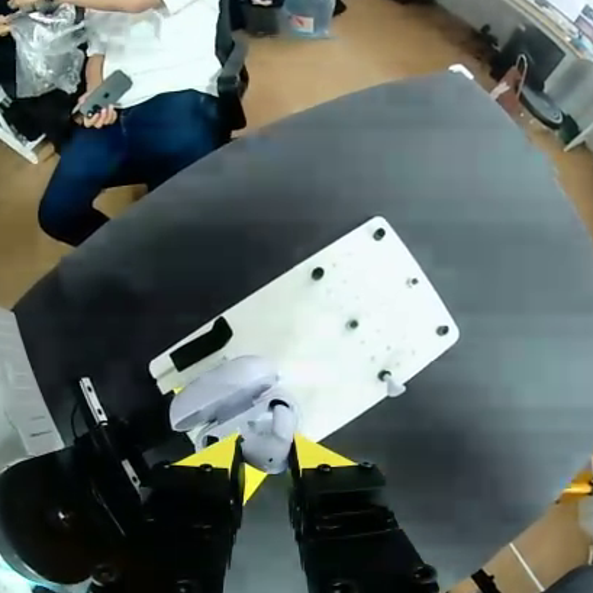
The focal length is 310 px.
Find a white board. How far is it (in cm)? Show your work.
Position in the image: (297, 319)
Opposite edges: (264, 286), (348, 421)
Span in the image = √((348 − 264)² + (421 − 286)²) = 159 px
Actual span ≈ 15.9 cm
Distance from the camera = focal length × actual span / span in the image = 310 × 15.9 / 159 = 31.0 cm
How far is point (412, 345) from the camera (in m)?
0.29
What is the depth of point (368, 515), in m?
0.07
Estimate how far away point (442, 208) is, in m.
0.31
